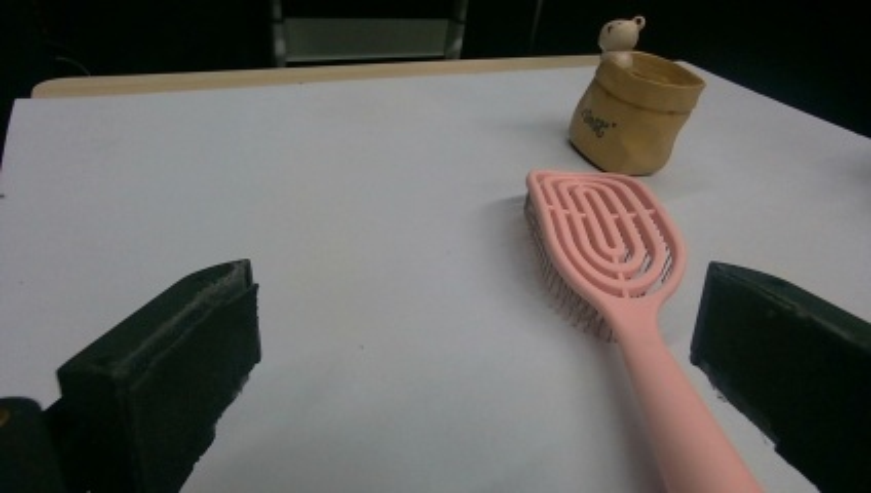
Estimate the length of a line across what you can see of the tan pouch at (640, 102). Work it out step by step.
Real size: about 7.4 cm
Opposite edges: (593, 79), (683, 124)
Apparent size = sqrt((683 - 593)^2 + (124 - 79)^2) = 101 px
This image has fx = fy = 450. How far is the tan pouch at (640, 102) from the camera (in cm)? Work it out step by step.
Distance from the camera = focal length * real size / apparent size = 450 * 7.4 / 101 = 33.0 cm
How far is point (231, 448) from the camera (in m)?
0.154
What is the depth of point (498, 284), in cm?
24.0
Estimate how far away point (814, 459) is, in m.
0.066
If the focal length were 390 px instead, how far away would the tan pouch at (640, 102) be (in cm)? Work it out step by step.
Distance from the camera = focal length * real size / apparent size = 390 * 7.4 / 101 = 28.6 cm
